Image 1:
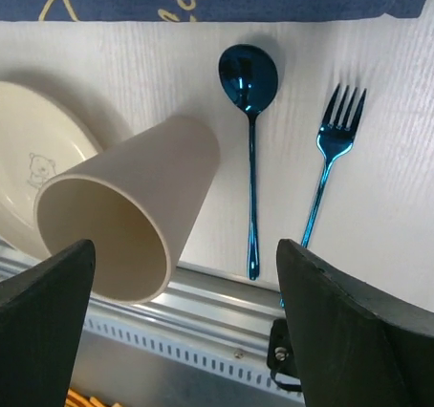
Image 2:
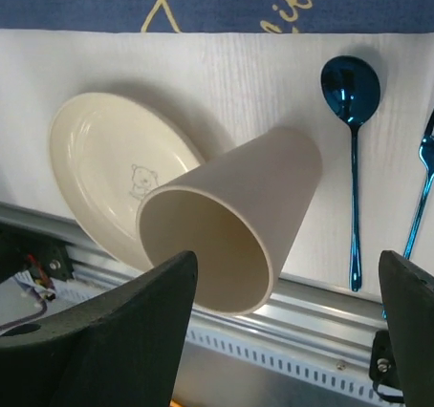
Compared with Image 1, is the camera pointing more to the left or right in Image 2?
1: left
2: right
1
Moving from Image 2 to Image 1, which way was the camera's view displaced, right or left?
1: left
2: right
2
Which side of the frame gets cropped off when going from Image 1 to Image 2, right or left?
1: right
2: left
1
